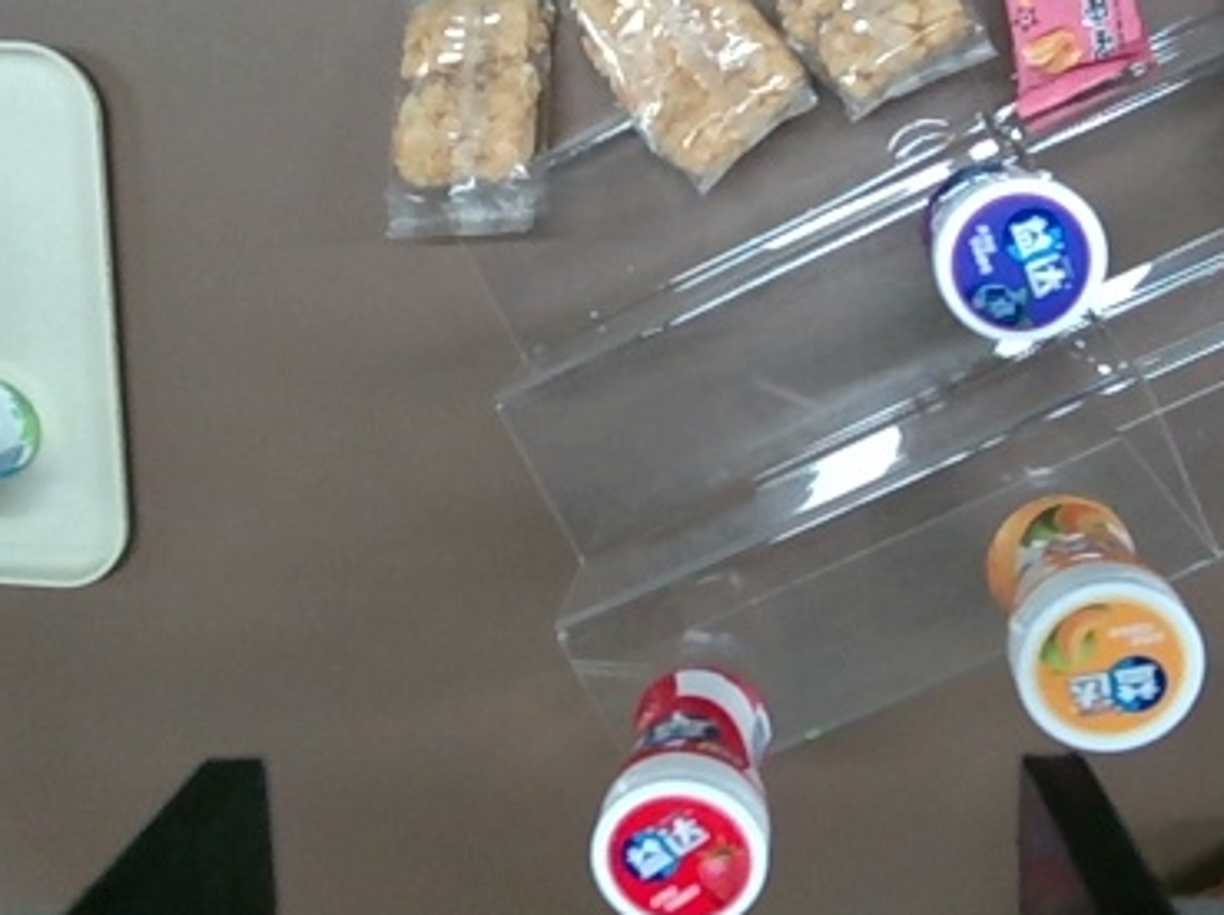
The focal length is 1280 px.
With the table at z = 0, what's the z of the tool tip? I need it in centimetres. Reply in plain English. I'd estimate 44.3 centimeters.
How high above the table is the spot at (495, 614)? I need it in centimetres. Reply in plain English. Its height is 0.0 centimeters.
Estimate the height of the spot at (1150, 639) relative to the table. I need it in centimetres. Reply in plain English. It's 22.8 centimeters up.
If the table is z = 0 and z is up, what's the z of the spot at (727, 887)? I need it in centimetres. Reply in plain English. Its height is 23.1 centimeters.
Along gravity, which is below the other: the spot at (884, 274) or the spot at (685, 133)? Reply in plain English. It's the spot at (884, 274).
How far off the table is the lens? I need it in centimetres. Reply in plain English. It's 58.4 centimeters up.
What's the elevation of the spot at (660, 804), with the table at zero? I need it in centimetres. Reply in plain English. Its height is 23.1 centimeters.
